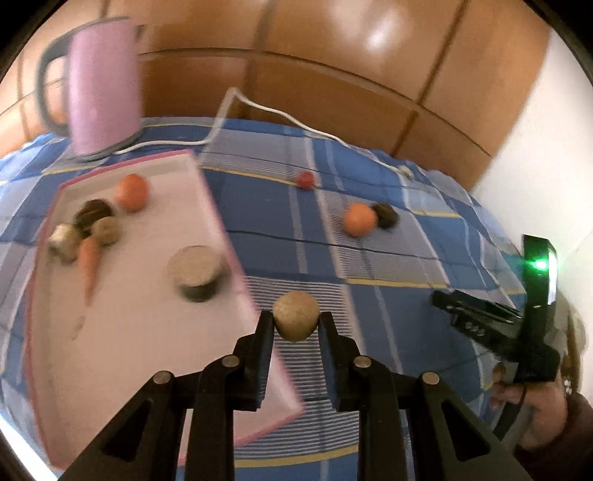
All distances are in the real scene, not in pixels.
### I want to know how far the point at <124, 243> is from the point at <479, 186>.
about 93.0 cm

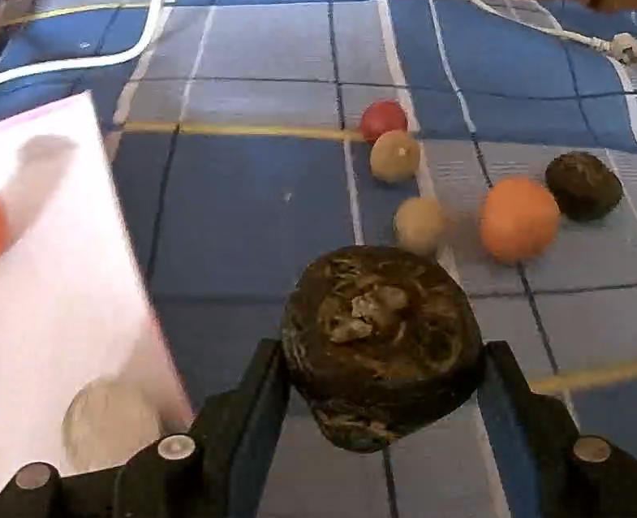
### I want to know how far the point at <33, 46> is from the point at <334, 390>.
about 36.0 cm

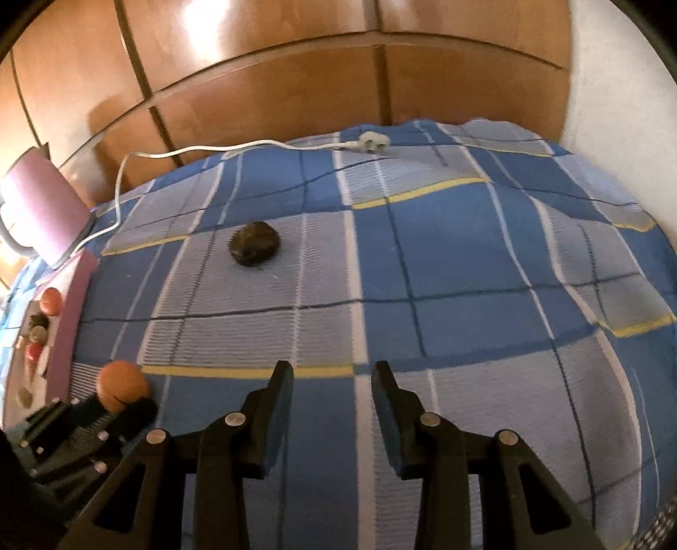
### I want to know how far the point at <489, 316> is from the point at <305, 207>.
about 18.8 cm

